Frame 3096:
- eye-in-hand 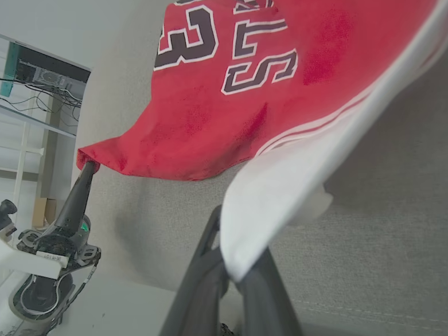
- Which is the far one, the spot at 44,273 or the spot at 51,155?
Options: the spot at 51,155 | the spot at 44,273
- the spot at 51,155
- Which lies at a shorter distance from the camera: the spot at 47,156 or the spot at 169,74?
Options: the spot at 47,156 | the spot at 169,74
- the spot at 169,74
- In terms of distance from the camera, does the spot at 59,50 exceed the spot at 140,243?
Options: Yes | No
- Yes
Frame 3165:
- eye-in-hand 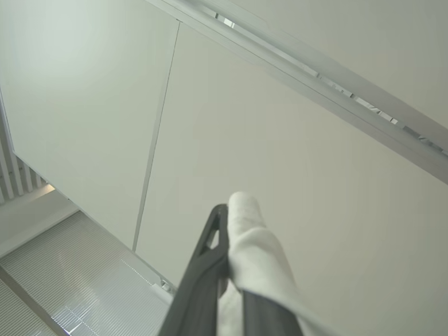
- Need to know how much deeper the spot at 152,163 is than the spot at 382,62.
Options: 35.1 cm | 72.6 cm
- 35.1 cm
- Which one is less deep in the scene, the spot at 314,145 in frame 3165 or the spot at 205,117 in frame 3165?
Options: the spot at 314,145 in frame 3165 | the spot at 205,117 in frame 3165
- the spot at 314,145 in frame 3165
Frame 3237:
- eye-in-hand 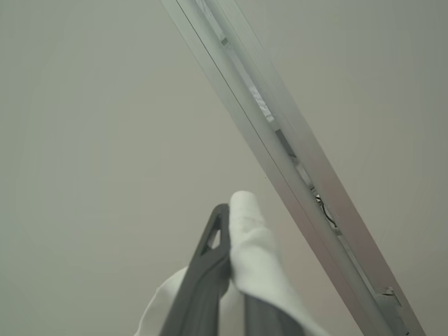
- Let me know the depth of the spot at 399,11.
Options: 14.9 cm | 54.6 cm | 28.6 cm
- 28.6 cm
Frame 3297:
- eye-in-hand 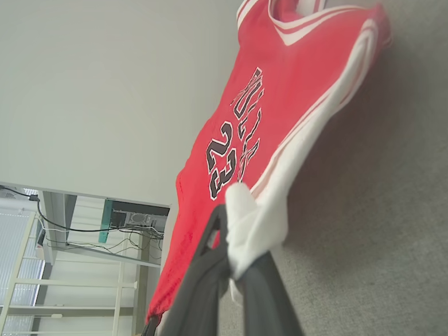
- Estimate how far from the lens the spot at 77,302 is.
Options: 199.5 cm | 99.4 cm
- 199.5 cm
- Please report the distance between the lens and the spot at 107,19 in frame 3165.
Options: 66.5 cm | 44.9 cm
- 66.5 cm
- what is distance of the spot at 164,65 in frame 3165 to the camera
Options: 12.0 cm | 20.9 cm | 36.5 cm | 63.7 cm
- 63.7 cm
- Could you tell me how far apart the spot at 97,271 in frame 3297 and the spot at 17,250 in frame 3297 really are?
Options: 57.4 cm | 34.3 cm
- 57.4 cm
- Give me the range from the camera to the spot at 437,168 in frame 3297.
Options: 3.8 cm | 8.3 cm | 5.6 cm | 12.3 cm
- 12.3 cm
